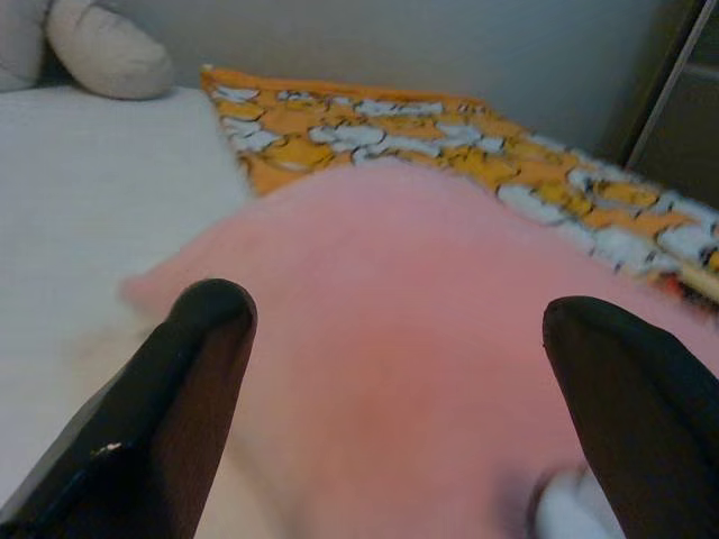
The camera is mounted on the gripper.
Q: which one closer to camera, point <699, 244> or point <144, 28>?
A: Point <699, 244>, it seems.
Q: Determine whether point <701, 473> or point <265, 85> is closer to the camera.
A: Point <701, 473> is closest.
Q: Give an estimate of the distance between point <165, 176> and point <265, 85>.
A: Roughly 50.3 cm.
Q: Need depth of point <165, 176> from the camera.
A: The camera is 59.5 cm from point <165, 176>.
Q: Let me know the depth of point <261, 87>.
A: Around 100.1 cm.
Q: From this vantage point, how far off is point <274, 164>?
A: Approximately 67.0 cm.
